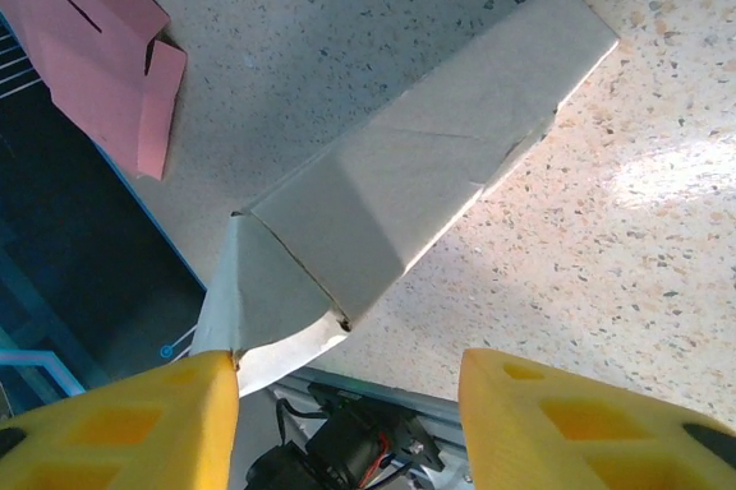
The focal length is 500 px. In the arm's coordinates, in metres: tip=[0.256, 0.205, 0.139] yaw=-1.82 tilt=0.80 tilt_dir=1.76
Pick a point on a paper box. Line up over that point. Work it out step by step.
Paper box: at (417, 158)
Where the gripper would land: (621, 87)
Offset right in the picture ≈ -0.019 m
Offset up in the picture ≈ 0.014 m, ignoring height (the point only appears below the landing spot because of the viewpoint)
Picture right, in the arm's axes = (cos(yaw), sin(yaw)) = (cos(-1.82), sin(-1.82)) = (-0.247, -0.969)
Picture up, in the arm's axes = (-sin(yaw), cos(yaw)) = (0.969, -0.247)
Move = offset right * picture right + offset up * picture up = -0.019 * (-0.247, -0.969) + 0.014 * (0.969, -0.247) = (0.018, 0.015) m
Goal = tip + move = (0.256, 0.205) + (0.018, 0.015) = (0.274, 0.220) m
Distance to move = sqrt(0.018^2 + 0.015^2) = 0.023 m
Lined up to begin with (within 0.02 m)? 0.023 >= 0.02, so no
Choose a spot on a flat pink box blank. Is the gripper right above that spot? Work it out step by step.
Flat pink box blank: at (72, 17)
Where the gripper would land: (621, 87)
Offset right in the picture ≈ -0.377 m
Offset up in the picture ≈ -0.077 m, ignoring height (the point only appears above the landing spot because of the viewpoint)
Picture right, in the arm's axes = (cos(yaw), sin(yaw)) = (cos(-1.82), sin(-1.82)) = (-0.247, -0.969)
Picture up, in the arm's axes = (-sin(yaw), cos(yaw)) = (0.969, -0.247)
Move = offset right * picture right + offset up * picture up = -0.377 * (-0.247, -0.969) + (-0.077) * (0.969, -0.247) = (0.019, 0.384) m
Goal = tip + move = (0.256, 0.205) + (0.019, 0.384) = (0.275, 0.589) m
Distance to move = sqrt(0.019^2 + 0.384^2) = 0.384 m
Lined up (within 0.02 m)? 0.384 >= 0.02, so no
